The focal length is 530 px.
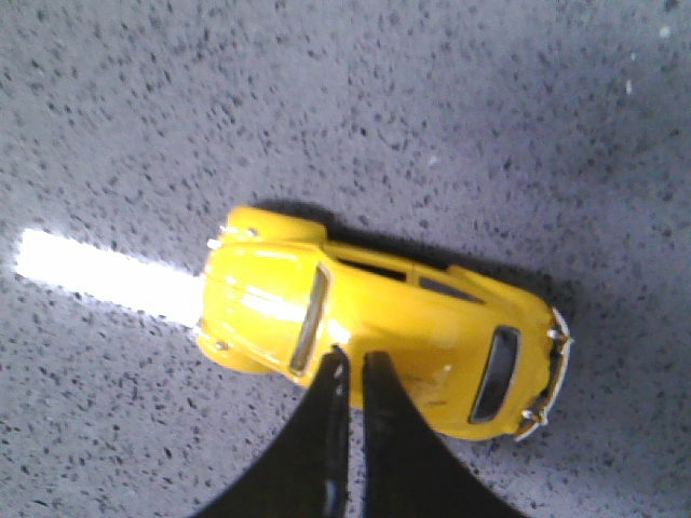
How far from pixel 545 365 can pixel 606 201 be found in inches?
2.21

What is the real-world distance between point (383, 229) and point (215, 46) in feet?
0.261

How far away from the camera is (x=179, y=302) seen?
0.572 ft

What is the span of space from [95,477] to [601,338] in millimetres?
172

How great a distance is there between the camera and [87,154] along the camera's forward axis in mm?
174

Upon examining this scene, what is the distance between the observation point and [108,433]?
0.584ft

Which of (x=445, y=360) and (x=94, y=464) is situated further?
(x=94, y=464)

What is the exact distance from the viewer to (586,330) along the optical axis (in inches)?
6.57

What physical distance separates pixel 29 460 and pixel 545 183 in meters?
0.193

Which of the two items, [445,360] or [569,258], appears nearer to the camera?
[445,360]

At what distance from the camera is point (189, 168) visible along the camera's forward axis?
0.172 metres

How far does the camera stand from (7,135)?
0.576 ft

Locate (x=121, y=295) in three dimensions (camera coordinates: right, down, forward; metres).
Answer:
(-0.075, 0.016, 0.175)

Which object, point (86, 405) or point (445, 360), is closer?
point (445, 360)

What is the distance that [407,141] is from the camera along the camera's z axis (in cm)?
16.8

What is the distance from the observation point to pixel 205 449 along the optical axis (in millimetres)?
176

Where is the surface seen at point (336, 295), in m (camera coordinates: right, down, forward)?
(-0.003, 0.012, 0.135)

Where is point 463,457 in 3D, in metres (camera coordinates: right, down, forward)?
(0.037, 0.067, 0.171)

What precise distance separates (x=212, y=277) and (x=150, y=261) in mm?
35

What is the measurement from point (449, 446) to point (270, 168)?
106 millimetres

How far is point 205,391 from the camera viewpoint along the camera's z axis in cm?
17.5
